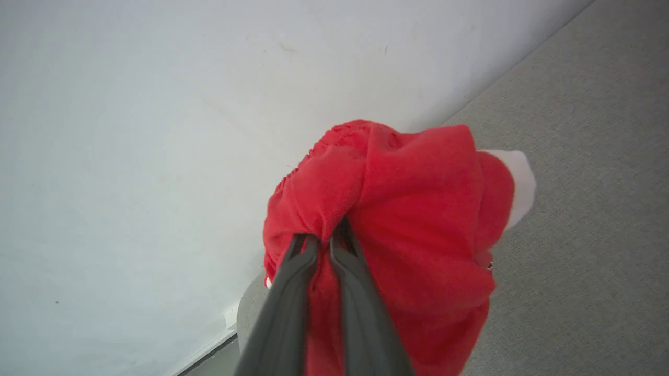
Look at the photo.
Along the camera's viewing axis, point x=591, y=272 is 250 millimetres out.
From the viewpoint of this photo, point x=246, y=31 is 301 millimetres away.
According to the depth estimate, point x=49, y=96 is 279 millimetres from the camera.
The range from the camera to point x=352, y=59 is 370 millimetres.
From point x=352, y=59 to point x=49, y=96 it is 378 millimetres.
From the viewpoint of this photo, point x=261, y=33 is 308 millimetres away.
